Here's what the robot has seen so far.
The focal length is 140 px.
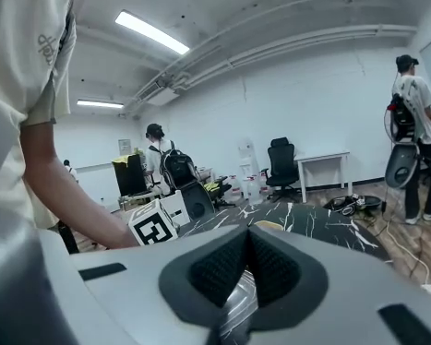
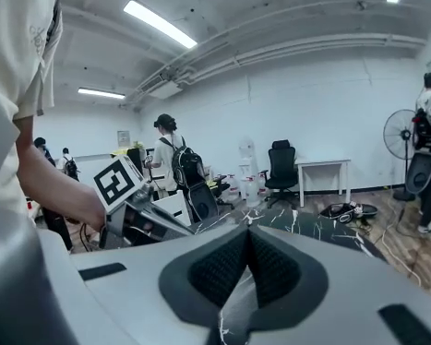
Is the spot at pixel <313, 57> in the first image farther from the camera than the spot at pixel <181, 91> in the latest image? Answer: no
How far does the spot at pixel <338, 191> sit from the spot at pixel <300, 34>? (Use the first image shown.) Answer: 2.74 metres
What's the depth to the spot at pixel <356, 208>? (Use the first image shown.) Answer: 1.08 metres
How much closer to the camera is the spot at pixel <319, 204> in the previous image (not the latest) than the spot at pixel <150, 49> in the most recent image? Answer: 0.53 metres
